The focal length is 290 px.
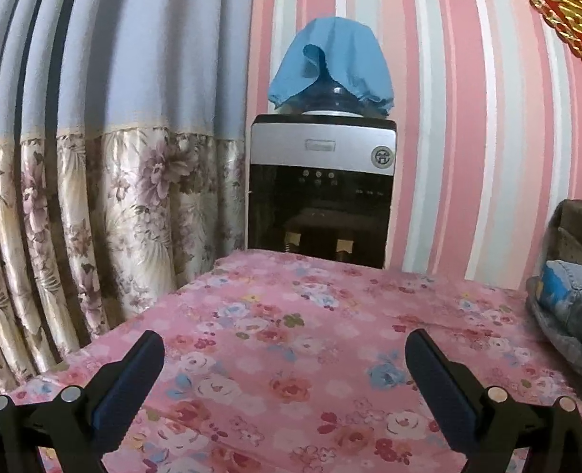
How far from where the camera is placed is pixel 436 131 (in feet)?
2.751

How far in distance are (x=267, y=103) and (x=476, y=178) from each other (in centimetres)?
77.5

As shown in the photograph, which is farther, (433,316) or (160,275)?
(160,275)

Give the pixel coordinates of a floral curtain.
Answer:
[20, 184]

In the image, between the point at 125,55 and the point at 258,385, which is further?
the point at 125,55

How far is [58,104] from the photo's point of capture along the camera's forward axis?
0.325 meters

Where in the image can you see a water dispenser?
[320, 189]

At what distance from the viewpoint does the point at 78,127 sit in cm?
35.7

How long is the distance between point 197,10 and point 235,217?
2.288ft

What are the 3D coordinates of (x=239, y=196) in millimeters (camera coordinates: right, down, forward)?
(-181, -140, 1022)

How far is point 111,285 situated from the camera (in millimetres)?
525

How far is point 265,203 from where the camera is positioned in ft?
2.402

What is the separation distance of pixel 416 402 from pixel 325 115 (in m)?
0.604

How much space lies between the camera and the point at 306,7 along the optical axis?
852 millimetres

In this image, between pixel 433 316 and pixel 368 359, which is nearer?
pixel 368 359

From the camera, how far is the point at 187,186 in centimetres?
66.5

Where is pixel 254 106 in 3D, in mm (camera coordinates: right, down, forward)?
(-132, -486, 1017)

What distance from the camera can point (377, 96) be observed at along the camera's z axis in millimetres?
645

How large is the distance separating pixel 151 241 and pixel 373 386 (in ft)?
1.531
